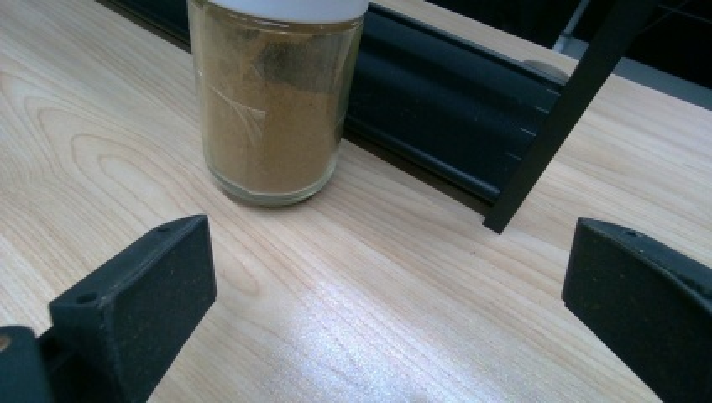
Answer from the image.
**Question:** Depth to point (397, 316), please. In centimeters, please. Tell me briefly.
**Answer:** Point (397, 316) has a depth from the camera of 16.8 centimeters.

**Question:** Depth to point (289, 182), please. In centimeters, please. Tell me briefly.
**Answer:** Looking through the camera, point (289, 182) is about 18.9 centimeters away.

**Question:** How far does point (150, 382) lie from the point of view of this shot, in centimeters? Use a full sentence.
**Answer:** Seen from the camera, point (150, 382) lies at a depth of 6.9 centimeters.

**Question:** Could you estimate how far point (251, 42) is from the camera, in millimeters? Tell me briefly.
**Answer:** Point (251, 42) appears at a camera distance of 141 millimeters.

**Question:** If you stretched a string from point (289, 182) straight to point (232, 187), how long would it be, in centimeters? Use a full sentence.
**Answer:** A string stretched from point (289, 182) to point (232, 187) would measure 3.0 centimeters.

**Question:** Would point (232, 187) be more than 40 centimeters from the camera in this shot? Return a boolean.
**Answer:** False

